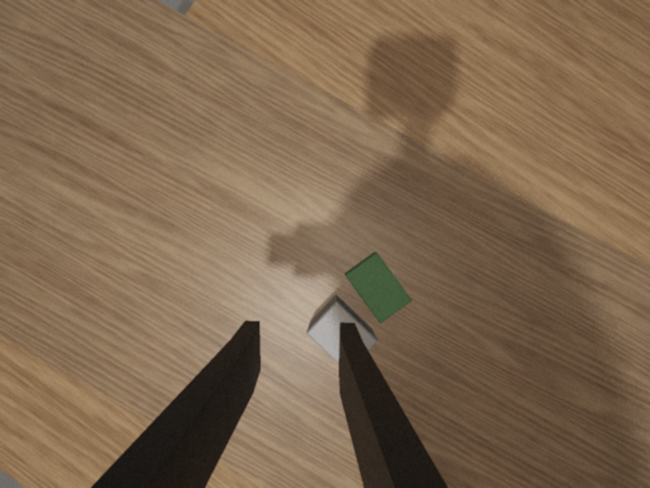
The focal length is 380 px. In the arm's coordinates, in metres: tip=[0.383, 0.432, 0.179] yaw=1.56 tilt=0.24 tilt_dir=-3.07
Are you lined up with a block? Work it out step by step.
Block: pixel (329, 327)
Going straight down, the gripper lands at: (315, 299)
Error right in the picture ≈ 0.012 m
Error up in the picture ≈ -0.014 m
Picture right, in the arm's axes = (cos(yaw), sin(yaw)) = (cos(1.56), sin(1.56)) = (0.011, 1.000)
Picture up, in the arm's axes = (-sin(yaw), cos(yaw)) = (-1.000, 0.011)
Move = error right × picture right + error up × picture up = 0.012 × (0.011, 1.000) + (-0.014) × (-1.000, 0.011) = (0.014, 0.012) m
Target = tip + move = (0.383, 0.432) + (0.014, 0.012) = (0.397, 0.444) m
Length of the move = √(0.014² + 0.012²) = 0.018 m
Lined up (within 0.02 m)? 0.018 < 0.02, so yes
